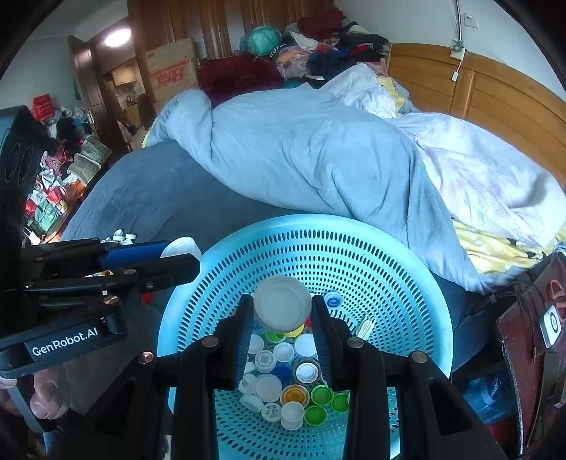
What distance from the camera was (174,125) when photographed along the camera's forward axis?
2.811ft

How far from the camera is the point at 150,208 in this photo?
2.043ft

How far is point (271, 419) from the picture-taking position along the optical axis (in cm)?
22.3

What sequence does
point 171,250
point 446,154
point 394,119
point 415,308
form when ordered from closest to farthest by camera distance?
1. point 171,250
2. point 415,308
3. point 446,154
4. point 394,119

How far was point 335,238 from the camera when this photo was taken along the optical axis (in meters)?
0.332

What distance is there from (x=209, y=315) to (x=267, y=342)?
0.316ft

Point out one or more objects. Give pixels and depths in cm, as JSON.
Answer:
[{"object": "light blue perforated basket", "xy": [354, 241], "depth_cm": 32.1}, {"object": "large white cap", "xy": [282, 306], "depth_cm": 11.5}]

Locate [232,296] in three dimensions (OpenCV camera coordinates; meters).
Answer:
(-0.074, 0.083, 0.344)

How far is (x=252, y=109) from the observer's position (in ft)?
3.053

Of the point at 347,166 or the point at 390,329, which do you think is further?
the point at 347,166

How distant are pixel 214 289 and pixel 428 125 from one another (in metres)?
0.791

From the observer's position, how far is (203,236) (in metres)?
0.505

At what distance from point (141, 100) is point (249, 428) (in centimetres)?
451.0

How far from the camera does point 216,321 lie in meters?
0.316

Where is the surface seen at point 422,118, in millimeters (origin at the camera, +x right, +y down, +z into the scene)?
(518, -453, 554)

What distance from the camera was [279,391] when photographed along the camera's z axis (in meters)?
0.251

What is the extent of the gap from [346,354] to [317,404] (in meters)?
0.240

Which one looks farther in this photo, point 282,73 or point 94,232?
point 282,73
